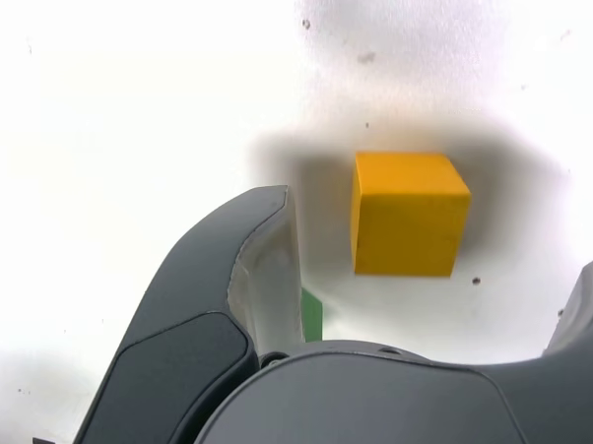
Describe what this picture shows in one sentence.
A dark grey robot gripper is open over a white, speckled surface with an orange-yellow block on it, and a bit of something green shows beside the left finger.
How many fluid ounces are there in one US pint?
16 fluid ounces
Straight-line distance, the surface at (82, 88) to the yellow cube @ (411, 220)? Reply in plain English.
Between the surface at (82, 88) and the yellow cube @ (411, 220), the distance is 153 mm.
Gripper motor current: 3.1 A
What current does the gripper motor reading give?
3.1 A
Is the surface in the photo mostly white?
Yes, mostly white.
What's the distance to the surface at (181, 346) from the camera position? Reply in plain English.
From the look of it, the surface at (181, 346) is 69 mm from the camera.
